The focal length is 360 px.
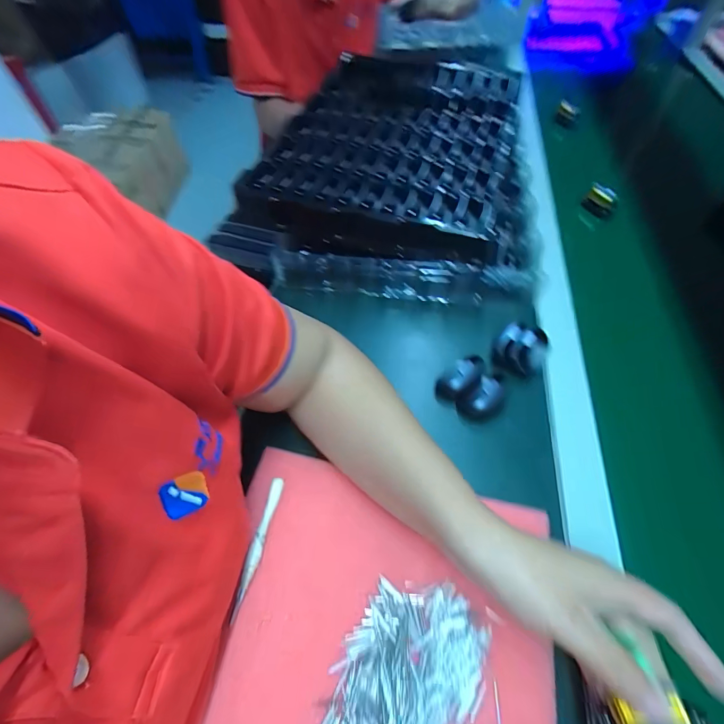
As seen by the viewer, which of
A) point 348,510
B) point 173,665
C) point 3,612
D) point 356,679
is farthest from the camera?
point 348,510

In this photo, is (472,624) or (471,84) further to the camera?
(471,84)

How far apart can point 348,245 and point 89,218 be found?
33.4 cm

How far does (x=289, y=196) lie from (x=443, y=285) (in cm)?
23.0

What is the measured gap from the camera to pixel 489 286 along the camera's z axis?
43.4 centimetres

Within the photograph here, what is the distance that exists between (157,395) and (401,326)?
348 millimetres

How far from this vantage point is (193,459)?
0.207 m

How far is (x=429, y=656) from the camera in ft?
0.850

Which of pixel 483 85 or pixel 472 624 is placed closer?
pixel 472 624

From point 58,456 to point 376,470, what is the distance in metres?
0.209

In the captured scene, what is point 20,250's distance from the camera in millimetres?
136

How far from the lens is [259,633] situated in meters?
0.272

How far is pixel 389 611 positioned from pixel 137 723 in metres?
0.165

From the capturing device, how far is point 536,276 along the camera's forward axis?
0.426 meters

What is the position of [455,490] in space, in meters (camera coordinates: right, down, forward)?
(0.069, 0.094, 0.266)

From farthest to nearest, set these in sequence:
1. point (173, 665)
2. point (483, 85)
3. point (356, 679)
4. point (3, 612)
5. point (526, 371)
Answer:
1. point (483, 85)
2. point (526, 371)
3. point (356, 679)
4. point (173, 665)
5. point (3, 612)

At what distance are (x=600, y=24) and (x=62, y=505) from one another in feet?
5.770

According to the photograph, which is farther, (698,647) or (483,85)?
(483,85)

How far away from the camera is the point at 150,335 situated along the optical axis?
0.588 ft

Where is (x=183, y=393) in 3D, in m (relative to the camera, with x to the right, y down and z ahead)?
(-0.104, 0.018, 0.211)

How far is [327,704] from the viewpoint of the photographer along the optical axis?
0.813ft

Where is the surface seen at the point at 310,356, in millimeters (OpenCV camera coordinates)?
(-44, -4, 314)

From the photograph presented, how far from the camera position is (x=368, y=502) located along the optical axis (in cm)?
31.7
